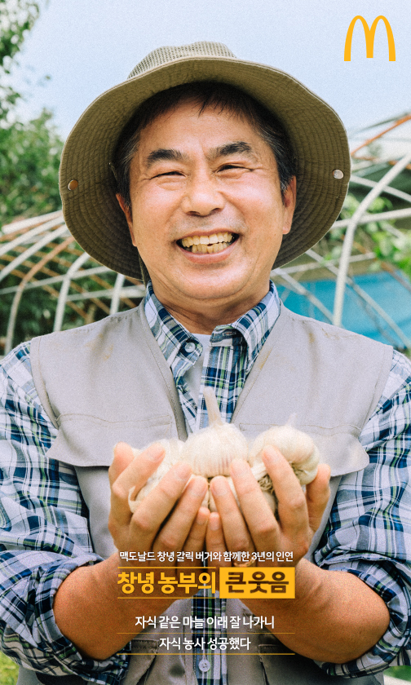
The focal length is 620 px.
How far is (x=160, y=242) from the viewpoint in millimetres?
1442

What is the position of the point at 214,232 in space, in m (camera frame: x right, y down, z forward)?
(0.02, -0.25, 1.41)

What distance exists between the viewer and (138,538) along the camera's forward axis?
3.27 feet

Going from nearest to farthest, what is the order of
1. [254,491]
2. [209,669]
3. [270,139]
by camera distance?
[254,491] → [209,669] → [270,139]

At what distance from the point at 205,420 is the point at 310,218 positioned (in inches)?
31.2

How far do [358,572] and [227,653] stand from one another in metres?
0.31

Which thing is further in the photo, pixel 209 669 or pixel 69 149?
pixel 69 149

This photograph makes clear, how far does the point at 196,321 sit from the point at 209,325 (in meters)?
0.03

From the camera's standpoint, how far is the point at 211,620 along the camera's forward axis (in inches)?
50.1

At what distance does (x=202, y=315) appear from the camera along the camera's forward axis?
156 centimetres

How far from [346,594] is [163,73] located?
1.19 meters

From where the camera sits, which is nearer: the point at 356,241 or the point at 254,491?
the point at 254,491

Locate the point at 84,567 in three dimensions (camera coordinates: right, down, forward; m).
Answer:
(-0.23, 0.44, 1.19)

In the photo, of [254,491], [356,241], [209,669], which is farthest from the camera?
[356,241]

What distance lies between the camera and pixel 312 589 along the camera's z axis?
112 centimetres

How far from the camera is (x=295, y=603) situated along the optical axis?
1.11m

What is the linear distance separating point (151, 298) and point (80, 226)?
39 centimetres

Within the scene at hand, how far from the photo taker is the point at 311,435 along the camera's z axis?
4.51 feet

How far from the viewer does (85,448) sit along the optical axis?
4.41 feet

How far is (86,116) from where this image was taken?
4.99 ft

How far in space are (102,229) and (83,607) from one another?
1100 mm

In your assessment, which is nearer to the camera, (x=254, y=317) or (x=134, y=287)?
(x=254, y=317)

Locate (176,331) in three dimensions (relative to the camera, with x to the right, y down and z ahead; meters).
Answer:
(-0.07, -0.03, 1.52)
